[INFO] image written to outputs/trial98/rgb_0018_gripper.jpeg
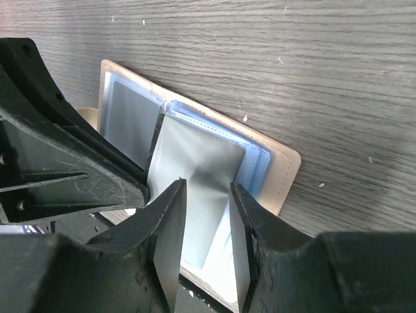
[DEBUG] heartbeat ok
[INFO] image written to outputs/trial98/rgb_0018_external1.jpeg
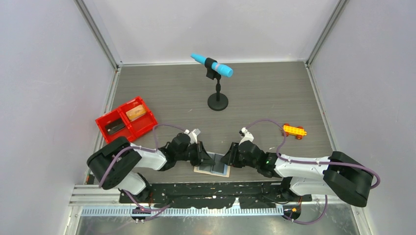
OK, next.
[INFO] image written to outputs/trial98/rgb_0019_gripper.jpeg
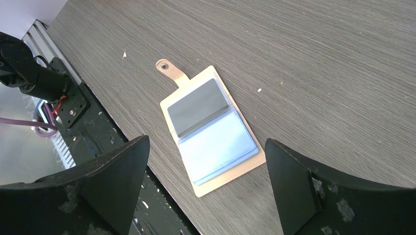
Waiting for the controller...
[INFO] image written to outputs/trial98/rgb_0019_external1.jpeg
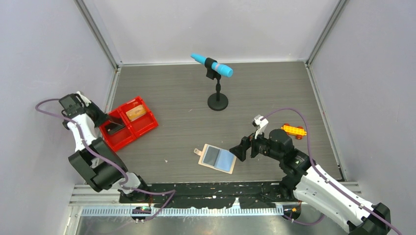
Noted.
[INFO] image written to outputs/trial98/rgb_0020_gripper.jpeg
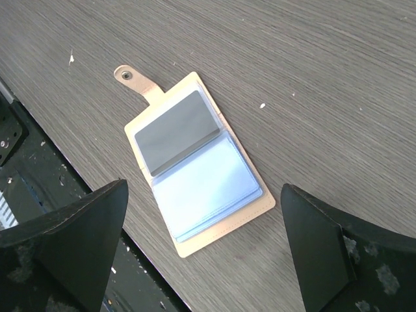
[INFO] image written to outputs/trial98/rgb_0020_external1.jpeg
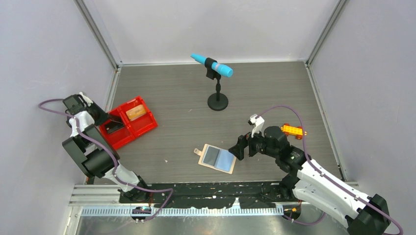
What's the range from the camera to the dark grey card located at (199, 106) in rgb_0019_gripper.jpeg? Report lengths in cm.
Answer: About 30.1cm.
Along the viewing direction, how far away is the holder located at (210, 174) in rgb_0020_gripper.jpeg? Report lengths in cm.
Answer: 26.2cm, roughly.
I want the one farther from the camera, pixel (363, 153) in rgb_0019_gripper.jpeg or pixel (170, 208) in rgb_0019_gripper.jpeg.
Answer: That's pixel (170, 208) in rgb_0019_gripper.jpeg.
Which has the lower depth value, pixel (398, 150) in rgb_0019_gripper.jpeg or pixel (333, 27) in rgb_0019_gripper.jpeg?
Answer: That would be pixel (398, 150) in rgb_0019_gripper.jpeg.
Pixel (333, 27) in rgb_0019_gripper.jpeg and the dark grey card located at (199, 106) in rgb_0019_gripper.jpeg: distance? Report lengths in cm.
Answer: It's about 19.9cm.
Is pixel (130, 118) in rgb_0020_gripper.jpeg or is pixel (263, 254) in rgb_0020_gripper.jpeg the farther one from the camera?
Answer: Pixel (130, 118) in rgb_0020_gripper.jpeg.
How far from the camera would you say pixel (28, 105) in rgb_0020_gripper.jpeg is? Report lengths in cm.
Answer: Maybe 40.2cm.
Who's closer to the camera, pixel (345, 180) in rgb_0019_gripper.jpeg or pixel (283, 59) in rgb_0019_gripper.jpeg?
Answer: Pixel (345, 180) in rgb_0019_gripper.jpeg sits closer.
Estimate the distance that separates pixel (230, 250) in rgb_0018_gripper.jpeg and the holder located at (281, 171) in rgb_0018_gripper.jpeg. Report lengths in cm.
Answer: Just about 6.3cm.
